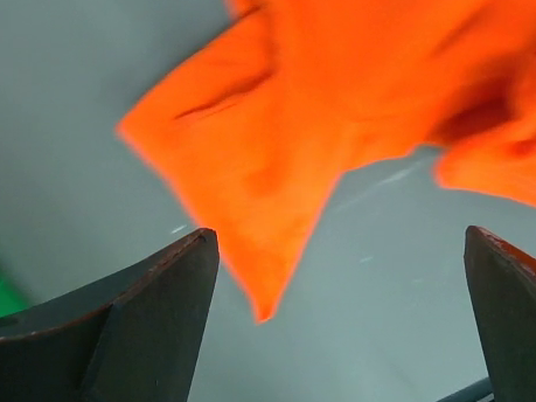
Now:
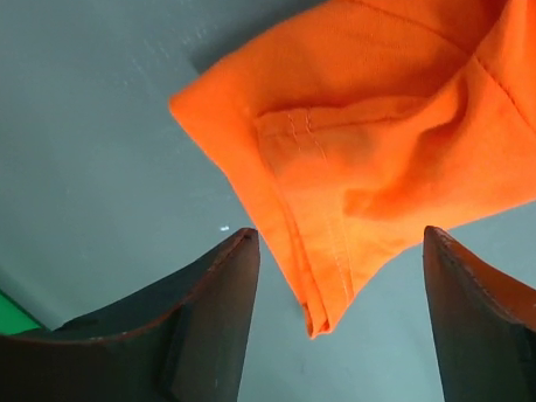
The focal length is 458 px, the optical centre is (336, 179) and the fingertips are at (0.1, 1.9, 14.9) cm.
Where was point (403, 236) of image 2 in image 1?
[299, 214]
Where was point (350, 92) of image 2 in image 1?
[219, 97]
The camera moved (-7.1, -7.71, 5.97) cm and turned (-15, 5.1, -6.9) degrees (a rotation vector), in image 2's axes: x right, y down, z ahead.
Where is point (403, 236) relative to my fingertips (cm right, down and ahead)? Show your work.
Same point in image 1: (299, 214)
Lens distortion: small
With the camera's turn undone = (299, 214) rotated by (15, -5.1, 6.9) degrees = (260, 86)
Disparity in y = 86 - 236 = -150 px
Pixels from centre = 86 - 179 = -93 px
Depth = (focal length · move down - pixels from centre · move ahead) / disparity = (458 · (-7.71) - (-93) · 5.97) / (-150) = (-3531.18 - (-555.21)) / (-150) = -2975.97 / (-150) = 19.8 cm
Right of the camera = (x - centre x) · depth / focal length = (403 - 336) · 19.8 / 458 = 2.9 cm
Down from the camera = (y - centre y) · depth / focal length = (236 - 179) · 19.8 / 458 = 2.5 cm
Offset = (right, down, depth) - fingertips = (2.9, 2.5, 19.8) - (0.1, 1.9, 14.9) = (2.8, 0.6, 4.9) cm
Would closing now pinch that exact spot? no
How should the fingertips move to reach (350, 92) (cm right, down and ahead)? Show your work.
Same point in image 1: (219, 97)
Lens distortion: small
With the camera's turn undone = (219, 97) rotated by (15, -5.1, 6.9) degrees = (181, -59)
Disparity in x = 181 - 350 = -169 px
Pixels from centre = 181 - 336 = -155 px
Depth = (focal length · move right - pixels from centre · move ahead) / disparity = (458 · (-7.1) - (-155) · 5.97) / (-169) = (-3251.8 - (-925.35)) / (-169) = -2326.45 / (-169) = 13.8 cm
Right of the camera = (x - centre x) · depth / focal length = (350 - 336) · 13.8 / 458 = 0.4 cm
Down from the camera = (y - centre y) · depth / focal length = (92 - 179) · 13.8 / 458 = -2.6 cm
Offset = (right, down, depth) - fingertips = (0.4, -2.6, 13.8) - (0.1, 1.9, 14.9) = (0.3, -4.5, -1.1) cm
Would closing now pinch that exact spot? no
